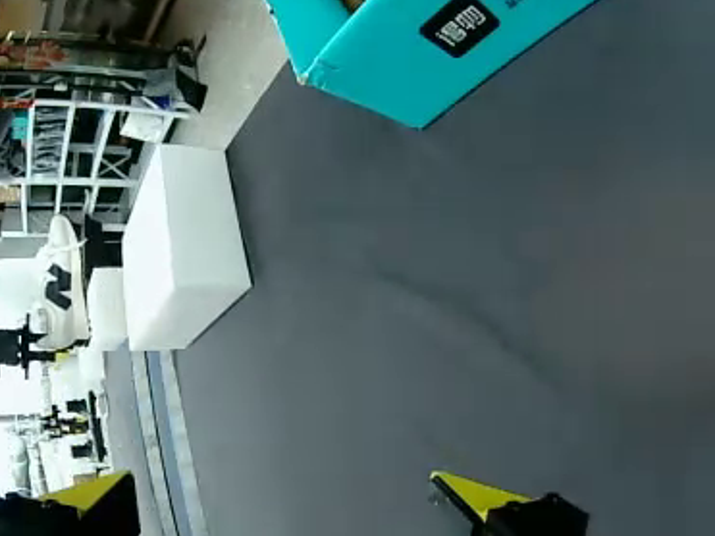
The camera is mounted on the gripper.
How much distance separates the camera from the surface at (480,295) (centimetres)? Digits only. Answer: 36.1
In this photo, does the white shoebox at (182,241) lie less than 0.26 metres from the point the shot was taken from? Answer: No.
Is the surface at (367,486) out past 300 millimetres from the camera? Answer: Yes.
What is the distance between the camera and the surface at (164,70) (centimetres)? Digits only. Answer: 296.9
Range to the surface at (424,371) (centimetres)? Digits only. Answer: 40.2
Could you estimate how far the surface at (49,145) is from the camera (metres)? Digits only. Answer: 2.815
